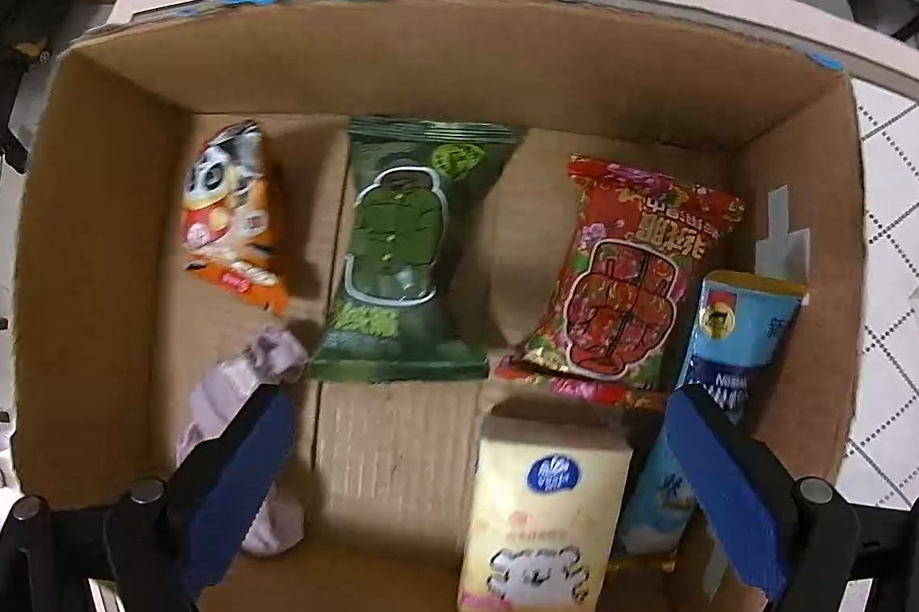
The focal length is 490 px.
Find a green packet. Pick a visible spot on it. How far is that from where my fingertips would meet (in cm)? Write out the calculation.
Where the fingertips would meet: pixel (476, 375), depth ~ 13.1 cm
Green packet: pixel (423, 176), depth ~ 20.5 cm
Forward = object depth - fingertip depth = 20.5 - 13.1 = 7.4 cm
Right of the fingertips ~ -2.3 cm
Down from the fingertips ~ -6.5 cm
Distance = sqrt(forward**2 + right**2 + down**2) = sqrt(7.4**2 + (-2.3)**2 + (-6.5)**2) = 10.1 cm
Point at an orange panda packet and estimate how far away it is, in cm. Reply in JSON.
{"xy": [233, 180], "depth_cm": 20.1}
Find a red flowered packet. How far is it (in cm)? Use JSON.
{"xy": [644, 226], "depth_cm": 20.1}
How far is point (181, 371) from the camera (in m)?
0.245
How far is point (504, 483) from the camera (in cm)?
18.0
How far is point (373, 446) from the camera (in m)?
0.233
